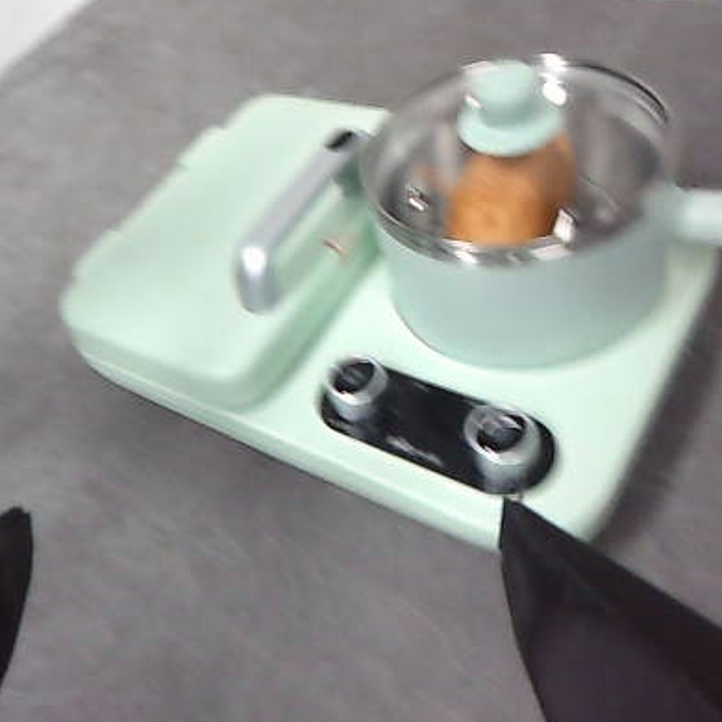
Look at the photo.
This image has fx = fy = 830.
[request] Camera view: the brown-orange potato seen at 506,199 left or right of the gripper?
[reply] right
